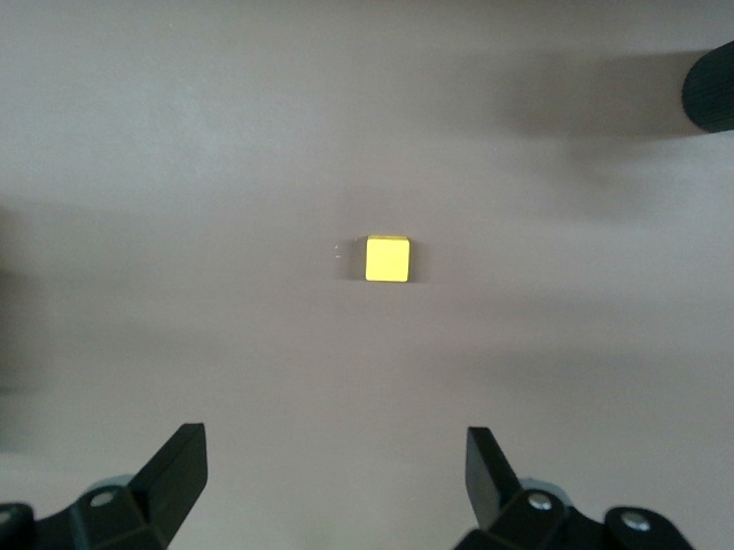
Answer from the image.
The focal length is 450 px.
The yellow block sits 51 centimeters from the camera.
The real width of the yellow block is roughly 5 centimeters.
